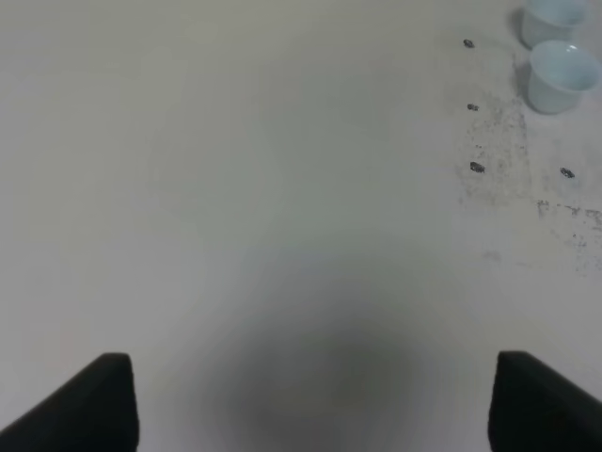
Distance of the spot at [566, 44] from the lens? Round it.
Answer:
About 49 centimeters.
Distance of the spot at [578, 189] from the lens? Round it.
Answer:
About 45 centimeters.
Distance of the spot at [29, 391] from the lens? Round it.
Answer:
About 32 centimeters.
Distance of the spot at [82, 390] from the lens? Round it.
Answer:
About 10 centimeters.
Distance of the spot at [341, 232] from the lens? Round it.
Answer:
About 40 centimeters.
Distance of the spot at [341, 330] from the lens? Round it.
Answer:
About 36 centimeters.
